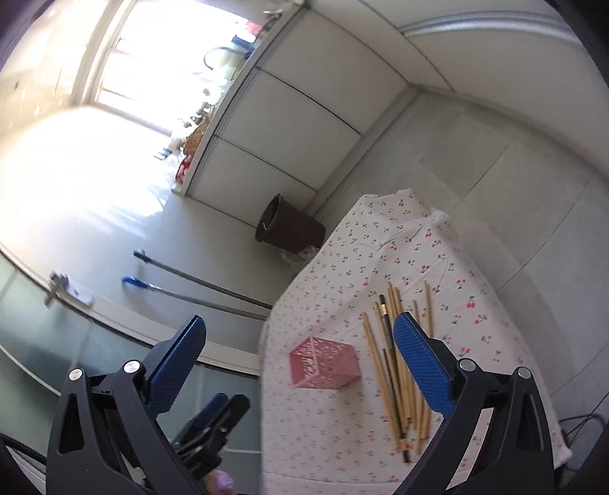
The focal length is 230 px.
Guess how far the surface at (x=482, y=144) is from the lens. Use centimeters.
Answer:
The camera is 53.4 cm from the surface at (x=482, y=144).
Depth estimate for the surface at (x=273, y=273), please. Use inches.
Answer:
I'd estimate 49.2 in.
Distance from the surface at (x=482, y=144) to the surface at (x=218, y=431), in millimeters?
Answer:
About 918 mm.
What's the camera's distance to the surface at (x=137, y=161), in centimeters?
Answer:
Maybe 113.2 cm.
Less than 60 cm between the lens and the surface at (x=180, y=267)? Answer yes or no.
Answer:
No
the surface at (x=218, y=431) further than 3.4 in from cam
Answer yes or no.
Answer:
Yes
